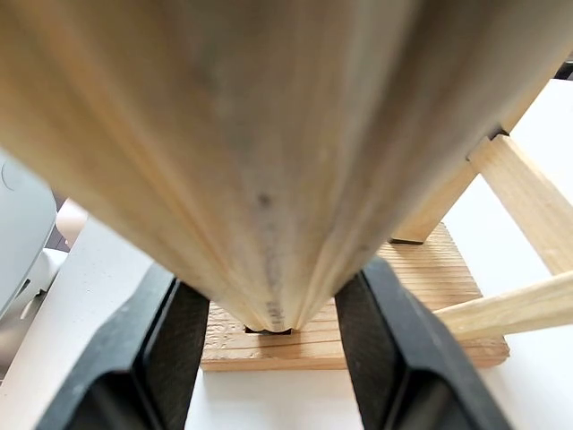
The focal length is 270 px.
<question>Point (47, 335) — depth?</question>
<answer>around 21.3 centimeters</answer>
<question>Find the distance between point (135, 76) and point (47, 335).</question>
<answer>around 26.7 centimeters</answer>
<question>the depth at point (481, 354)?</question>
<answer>around 19.9 centimeters</answer>
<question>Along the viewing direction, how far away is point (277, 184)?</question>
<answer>around 4.3 centimeters</answer>
